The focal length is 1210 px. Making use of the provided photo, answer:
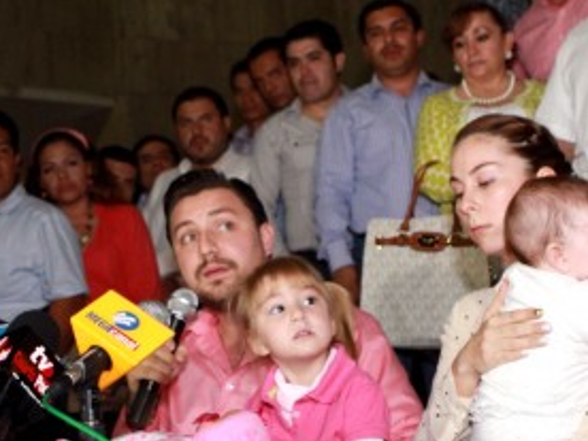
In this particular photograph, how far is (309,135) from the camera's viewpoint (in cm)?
450

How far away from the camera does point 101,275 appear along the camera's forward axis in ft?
14.5

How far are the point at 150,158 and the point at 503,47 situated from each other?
2862 mm

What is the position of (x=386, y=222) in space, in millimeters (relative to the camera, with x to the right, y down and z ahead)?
(264, 6, 3430)

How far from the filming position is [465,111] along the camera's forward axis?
11.4 feet

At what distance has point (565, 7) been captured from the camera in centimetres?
380

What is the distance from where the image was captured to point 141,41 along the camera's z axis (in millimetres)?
9705

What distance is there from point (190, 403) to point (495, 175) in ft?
2.64

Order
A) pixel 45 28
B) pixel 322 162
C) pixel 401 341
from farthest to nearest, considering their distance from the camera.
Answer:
1. pixel 45 28
2. pixel 322 162
3. pixel 401 341

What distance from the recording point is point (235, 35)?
1000cm

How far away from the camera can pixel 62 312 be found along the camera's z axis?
3806mm

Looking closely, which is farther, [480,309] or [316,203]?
[316,203]

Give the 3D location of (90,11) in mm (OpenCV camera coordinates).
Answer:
(-1609, -1654, 9617)

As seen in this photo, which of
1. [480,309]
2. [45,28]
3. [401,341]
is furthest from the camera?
[45,28]

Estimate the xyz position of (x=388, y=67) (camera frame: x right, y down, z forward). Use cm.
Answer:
(32, -51, 400)

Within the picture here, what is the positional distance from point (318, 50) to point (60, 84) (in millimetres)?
5329

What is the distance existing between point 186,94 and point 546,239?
3.58 meters

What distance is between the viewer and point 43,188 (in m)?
4.56

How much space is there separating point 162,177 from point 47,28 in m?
4.52

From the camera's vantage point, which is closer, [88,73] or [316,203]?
[316,203]

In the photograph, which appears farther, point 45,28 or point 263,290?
point 45,28

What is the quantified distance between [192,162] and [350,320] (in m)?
3.02

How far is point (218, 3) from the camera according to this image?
32.7 feet
